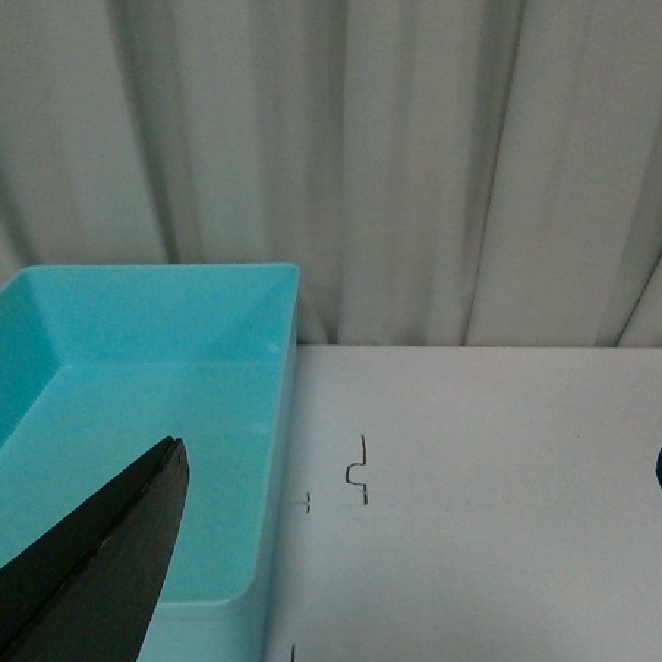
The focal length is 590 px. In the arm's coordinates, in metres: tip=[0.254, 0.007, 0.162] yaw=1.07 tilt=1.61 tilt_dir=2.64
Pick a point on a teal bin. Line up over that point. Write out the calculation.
Teal bin: pixel (84, 443)
Where the gripper would land: below the picture
Gap right in the picture ≈ -0.225 m
Gap up in the picture ≈ 0.285 m
Picture right, in the arm's axes = (cos(yaw), sin(yaw)) = (cos(1.07), sin(1.07)) = (0.480, 0.877)
Picture up, in the arm's axes = (-sin(yaw), cos(yaw)) = (-0.877, 0.480)
Move = gap right × picture right + gap up × picture up = -0.225 × (0.480, 0.877) + 0.285 × (-0.877, 0.480) = (-0.358, -0.061) m
Goal = tip + move = (0.254, 0.007) + (-0.358, -0.061) = (-0.104, -0.054) m
Distance to move = √((-0.358)² + (-0.061)²) = 0.363 m
Lined up already (within 0.02 m)? 0.363 ≥ 0.02, so no
